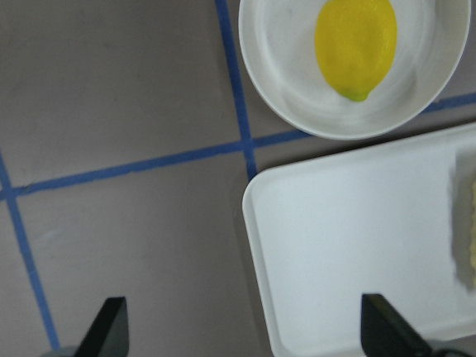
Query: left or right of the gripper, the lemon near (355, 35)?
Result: Confirmed: right.
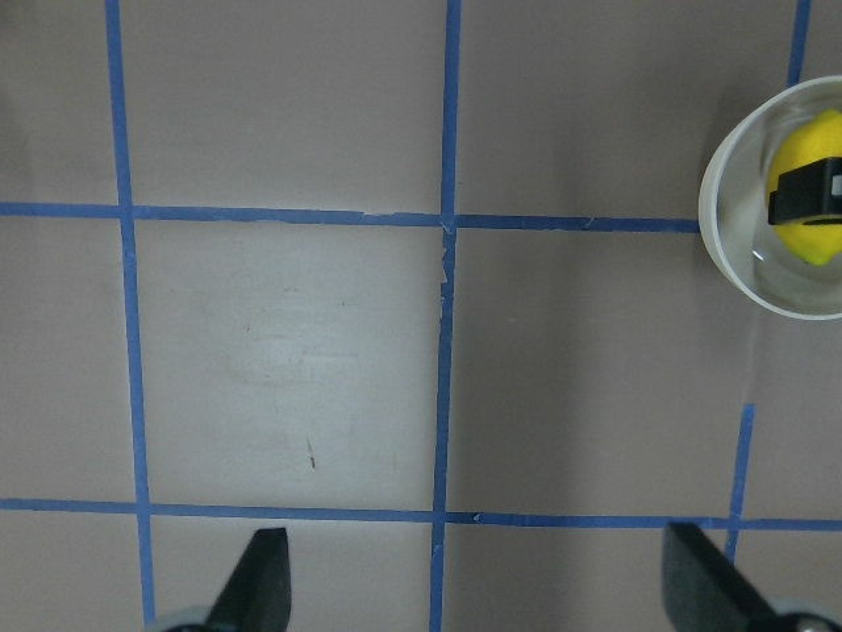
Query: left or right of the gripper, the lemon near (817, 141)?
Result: Confirmed: right.
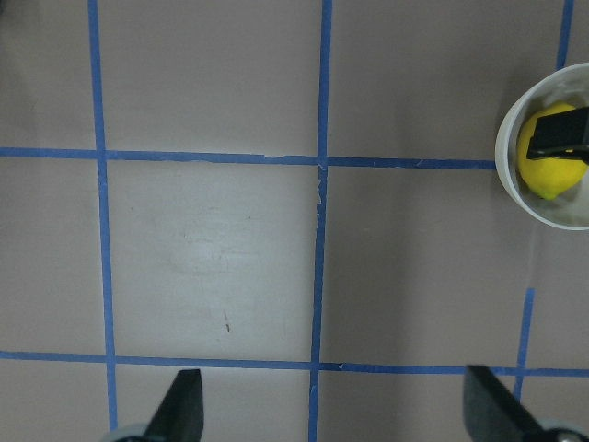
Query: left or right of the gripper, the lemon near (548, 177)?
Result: Confirmed: right.
